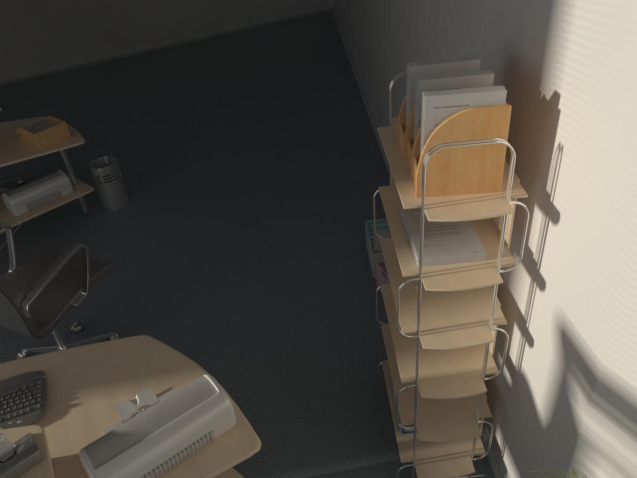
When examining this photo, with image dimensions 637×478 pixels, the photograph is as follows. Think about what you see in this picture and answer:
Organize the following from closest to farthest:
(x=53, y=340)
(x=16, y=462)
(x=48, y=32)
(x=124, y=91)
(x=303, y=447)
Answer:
(x=16, y=462) → (x=303, y=447) → (x=53, y=340) → (x=124, y=91) → (x=48, y=32)

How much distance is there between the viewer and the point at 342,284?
3.43 metres

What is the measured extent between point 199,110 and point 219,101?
29cm

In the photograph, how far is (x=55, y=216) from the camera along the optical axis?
14.4 ft

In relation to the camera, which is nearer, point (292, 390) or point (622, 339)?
point (622, 339)

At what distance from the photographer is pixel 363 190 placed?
435cm

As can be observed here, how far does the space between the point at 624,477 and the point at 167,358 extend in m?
1.49

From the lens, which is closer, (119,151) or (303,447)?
(303,447)

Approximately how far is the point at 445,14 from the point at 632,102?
1.53 metres

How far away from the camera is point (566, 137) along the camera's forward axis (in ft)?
4.74

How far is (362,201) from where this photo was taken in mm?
4204

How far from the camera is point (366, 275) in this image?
349cm

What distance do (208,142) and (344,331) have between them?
114 inches

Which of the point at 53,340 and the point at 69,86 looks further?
the point at 69,86

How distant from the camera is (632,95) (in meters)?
1.14

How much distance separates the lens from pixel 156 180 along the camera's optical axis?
15.6 ft

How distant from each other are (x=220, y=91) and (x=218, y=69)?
0.85 m

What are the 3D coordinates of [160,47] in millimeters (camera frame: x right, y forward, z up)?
(-2318, 8110, 2812)

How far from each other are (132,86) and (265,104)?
197 centimetres

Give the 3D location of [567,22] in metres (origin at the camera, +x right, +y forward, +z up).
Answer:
(0.62, 1.38, 0.54)

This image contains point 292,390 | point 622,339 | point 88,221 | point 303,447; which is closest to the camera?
point 622,339

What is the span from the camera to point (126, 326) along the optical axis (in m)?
3.28

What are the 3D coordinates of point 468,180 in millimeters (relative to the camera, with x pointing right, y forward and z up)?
(425, 1561, 166)
